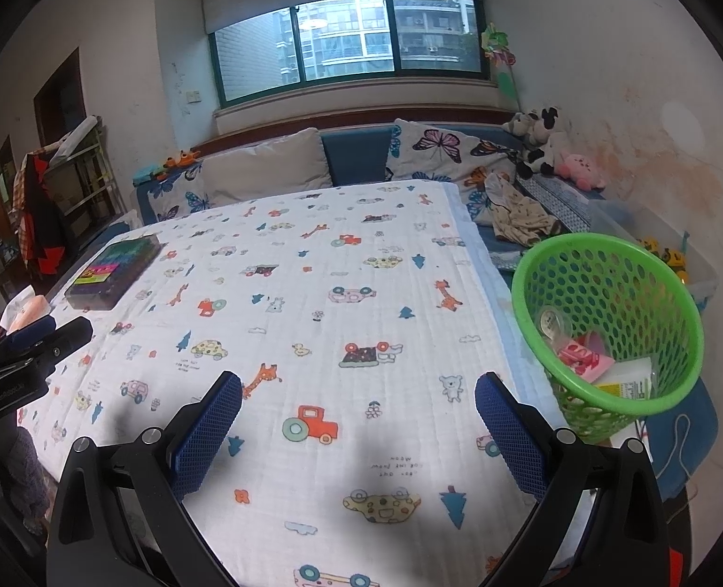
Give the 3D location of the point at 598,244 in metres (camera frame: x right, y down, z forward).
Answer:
(0.333, -0.068, 0.301)

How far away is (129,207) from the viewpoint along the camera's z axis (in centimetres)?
146.3

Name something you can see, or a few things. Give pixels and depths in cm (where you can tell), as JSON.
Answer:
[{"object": "cloth", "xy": [309, 295], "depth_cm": 33.6}, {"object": "pink wrapper", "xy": [584, 359], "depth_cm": 27.6}, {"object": "white packet", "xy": [631, 382]}, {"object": "green perforated basket", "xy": [610, 319]}, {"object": "round plastic lid", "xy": [555, 321], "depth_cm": 31.6}]

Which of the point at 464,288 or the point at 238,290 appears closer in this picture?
the point at 464,288

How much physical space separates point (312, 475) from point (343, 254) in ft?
0.955

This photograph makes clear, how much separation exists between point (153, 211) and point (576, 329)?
1871 mm

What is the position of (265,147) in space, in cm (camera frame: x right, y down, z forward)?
(-42.8, -65.4, 113.2)

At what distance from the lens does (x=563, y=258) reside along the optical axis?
32.8cm

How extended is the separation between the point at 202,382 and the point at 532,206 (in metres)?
1.157

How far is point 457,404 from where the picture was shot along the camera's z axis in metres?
0.209

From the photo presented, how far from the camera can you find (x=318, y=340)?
28.1 cm

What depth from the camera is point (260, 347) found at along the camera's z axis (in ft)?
0.916

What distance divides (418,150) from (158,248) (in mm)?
1040

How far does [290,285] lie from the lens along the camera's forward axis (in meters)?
0.355

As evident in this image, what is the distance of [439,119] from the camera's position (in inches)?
52.88

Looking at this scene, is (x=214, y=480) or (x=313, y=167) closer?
(x=214, y=480)

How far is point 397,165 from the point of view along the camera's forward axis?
3.798ft

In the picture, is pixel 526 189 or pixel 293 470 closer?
pixel 293 470
